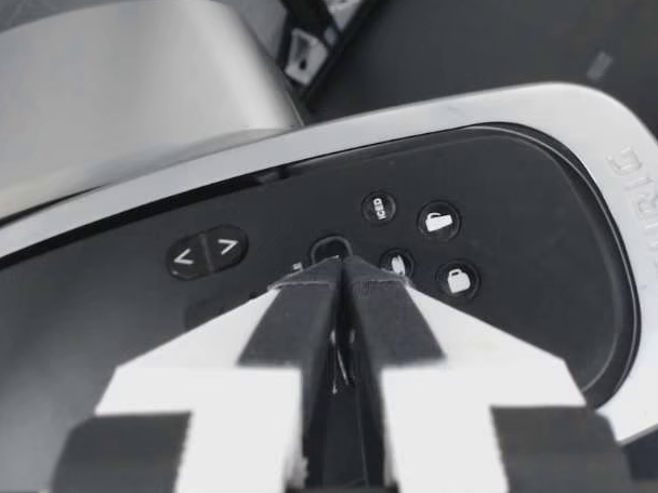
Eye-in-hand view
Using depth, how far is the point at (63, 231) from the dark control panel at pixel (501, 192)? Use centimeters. 11.5
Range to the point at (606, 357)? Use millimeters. 168
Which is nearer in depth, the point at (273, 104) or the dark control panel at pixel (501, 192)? dark control panel at pixel (501, 192)
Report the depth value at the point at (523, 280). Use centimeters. 17.0
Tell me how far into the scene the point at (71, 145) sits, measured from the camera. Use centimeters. 20.3
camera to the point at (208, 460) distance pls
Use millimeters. 55
